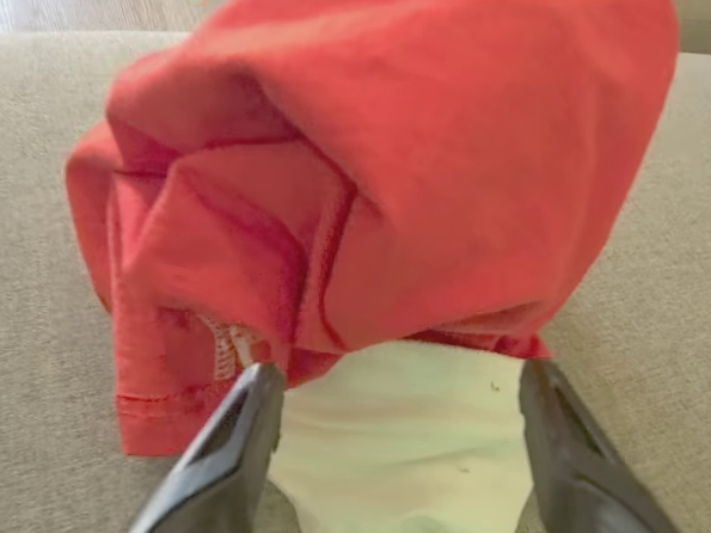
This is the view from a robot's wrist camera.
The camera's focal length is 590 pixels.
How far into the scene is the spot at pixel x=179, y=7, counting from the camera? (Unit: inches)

41.5in.

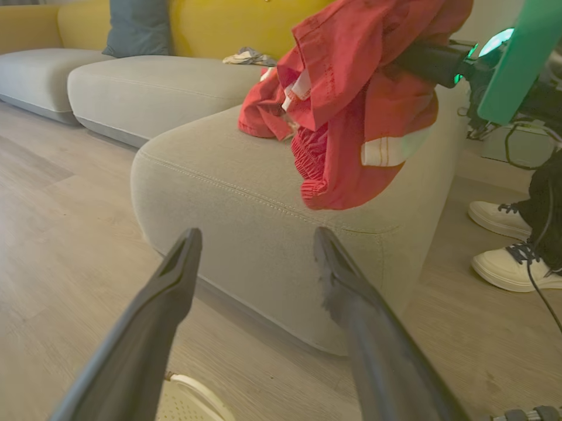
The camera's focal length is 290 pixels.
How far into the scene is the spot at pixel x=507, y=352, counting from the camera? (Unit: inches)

24.1in.

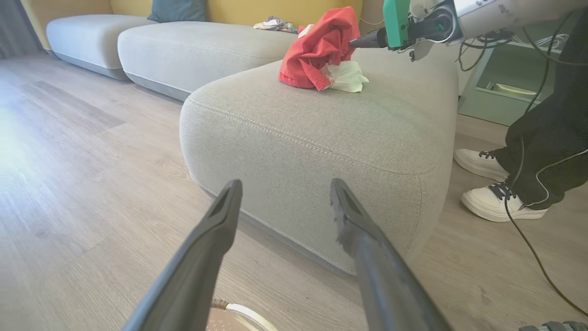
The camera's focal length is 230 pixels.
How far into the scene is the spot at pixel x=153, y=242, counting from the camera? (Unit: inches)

22.7in.

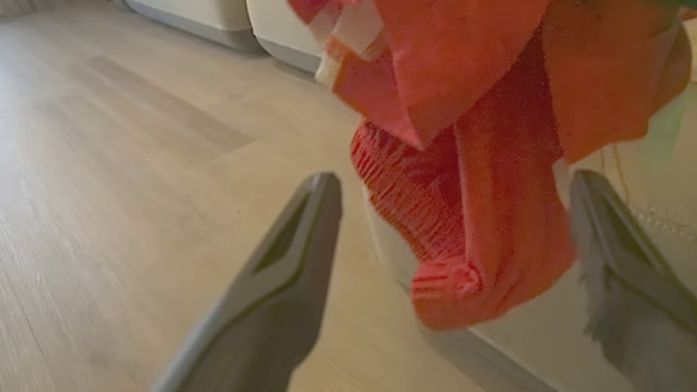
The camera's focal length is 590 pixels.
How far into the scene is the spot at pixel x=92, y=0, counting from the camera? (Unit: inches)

130.4in.

